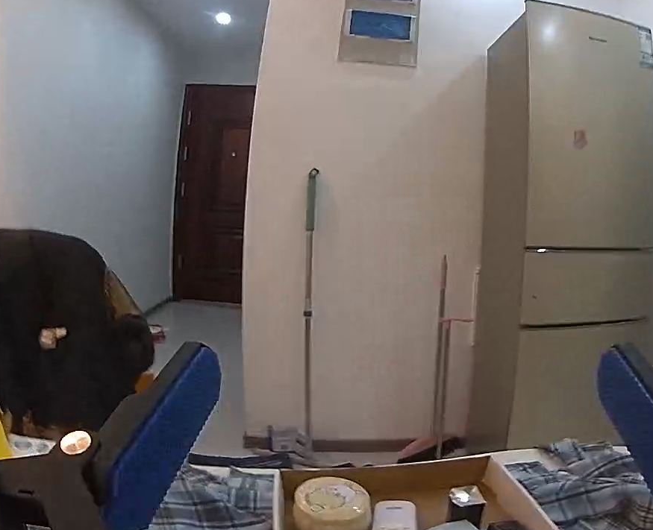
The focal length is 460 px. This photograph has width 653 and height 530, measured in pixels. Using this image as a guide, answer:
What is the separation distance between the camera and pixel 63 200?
239.1 centimetres

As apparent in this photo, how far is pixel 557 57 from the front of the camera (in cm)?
121.9

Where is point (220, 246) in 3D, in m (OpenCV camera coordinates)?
(-1.040, -0.165, 4.412)

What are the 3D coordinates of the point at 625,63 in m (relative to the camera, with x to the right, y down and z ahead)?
(1.002, -0.677, 1.204)

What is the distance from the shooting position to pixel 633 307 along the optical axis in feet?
4.311

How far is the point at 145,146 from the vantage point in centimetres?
356.2

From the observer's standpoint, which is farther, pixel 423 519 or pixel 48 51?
pixel 48 51

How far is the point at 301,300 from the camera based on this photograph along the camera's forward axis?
1.813 meters

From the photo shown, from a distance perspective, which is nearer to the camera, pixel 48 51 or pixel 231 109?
pixel 48 51

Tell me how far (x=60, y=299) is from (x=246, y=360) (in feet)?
2.623

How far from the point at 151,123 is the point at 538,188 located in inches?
130.81

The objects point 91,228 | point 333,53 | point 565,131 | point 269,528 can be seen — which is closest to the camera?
point 269,528

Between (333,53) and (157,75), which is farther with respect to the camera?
(157,75)

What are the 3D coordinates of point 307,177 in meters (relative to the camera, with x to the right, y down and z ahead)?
(-0.079, -0.337, 1.772)

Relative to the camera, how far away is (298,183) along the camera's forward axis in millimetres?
1775

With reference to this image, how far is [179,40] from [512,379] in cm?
393.4

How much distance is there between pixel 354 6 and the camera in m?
1.688

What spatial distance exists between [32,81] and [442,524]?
2490mm

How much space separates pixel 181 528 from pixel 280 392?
151.1 cm

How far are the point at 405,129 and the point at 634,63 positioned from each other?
0.926 meters

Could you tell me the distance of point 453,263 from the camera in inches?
70.33

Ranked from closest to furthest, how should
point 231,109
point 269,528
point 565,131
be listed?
point 269,528 → point 565,131 → point 231,109

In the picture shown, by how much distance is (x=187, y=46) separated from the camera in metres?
3.934
